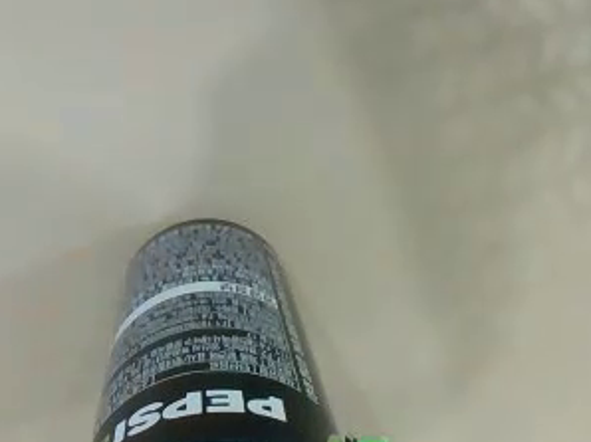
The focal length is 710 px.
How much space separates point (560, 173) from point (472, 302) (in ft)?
0.193

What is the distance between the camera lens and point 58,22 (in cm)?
22.5

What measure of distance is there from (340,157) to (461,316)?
0.078 meters

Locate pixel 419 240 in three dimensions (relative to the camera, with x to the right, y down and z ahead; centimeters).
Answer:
(4.5, 0.7, 25.9)

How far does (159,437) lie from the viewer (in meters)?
0.120

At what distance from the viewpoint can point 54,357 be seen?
0.841ft

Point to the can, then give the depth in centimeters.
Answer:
[211,391], 13.1 centimeters

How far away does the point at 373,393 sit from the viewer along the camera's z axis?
0.274 metres

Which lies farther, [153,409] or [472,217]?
[472,217]

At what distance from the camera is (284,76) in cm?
23.8

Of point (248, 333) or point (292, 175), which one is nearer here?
point (248, 333)

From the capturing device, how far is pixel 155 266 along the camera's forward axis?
20.9 cm

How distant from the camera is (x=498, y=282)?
0.874ft

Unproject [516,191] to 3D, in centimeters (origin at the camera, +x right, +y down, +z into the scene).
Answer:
(8.2, -1.2, 25.8)

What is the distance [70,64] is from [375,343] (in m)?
0.150

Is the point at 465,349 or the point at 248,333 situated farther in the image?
the point at 465,349

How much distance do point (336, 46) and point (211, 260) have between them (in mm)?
87

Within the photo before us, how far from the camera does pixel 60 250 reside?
24.6 centimetres
